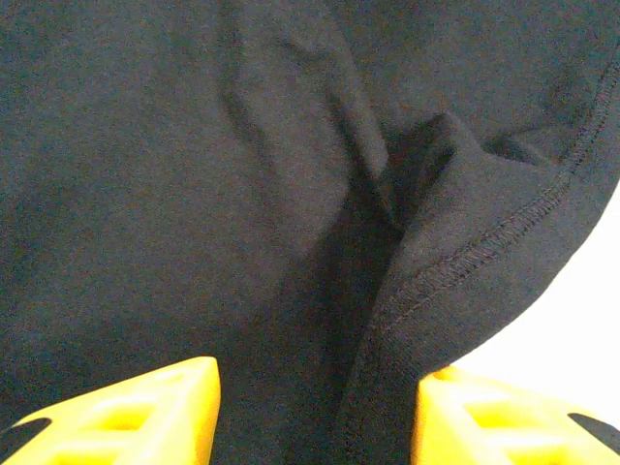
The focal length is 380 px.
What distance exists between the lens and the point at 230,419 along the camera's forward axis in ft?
0.416

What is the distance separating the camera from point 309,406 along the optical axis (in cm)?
13.0

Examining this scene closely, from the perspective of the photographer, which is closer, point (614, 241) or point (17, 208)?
point (17, 208)

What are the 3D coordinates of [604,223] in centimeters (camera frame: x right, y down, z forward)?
(12.7, -0.4, 16.0)

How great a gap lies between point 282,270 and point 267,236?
0.013 metres

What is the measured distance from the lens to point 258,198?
0.446ft

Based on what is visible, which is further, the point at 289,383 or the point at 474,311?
the point at 289,383

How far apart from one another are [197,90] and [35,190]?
63 millimetres

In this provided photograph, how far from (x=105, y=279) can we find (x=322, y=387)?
3.22 inches

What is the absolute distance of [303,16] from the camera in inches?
5.79

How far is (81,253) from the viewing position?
124mm

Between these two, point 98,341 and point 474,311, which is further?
point 98,341

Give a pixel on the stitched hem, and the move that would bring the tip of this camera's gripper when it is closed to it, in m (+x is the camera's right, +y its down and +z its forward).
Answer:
(465,262), offset (0.037, -0.028, -0.003)

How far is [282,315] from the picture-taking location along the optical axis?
132mm

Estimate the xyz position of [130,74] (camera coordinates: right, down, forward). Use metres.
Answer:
(-0.061, -0.056, 0.133)

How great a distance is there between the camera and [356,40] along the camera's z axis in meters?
0.150

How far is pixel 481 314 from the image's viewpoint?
85 mm

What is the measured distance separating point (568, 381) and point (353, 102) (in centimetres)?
13.9
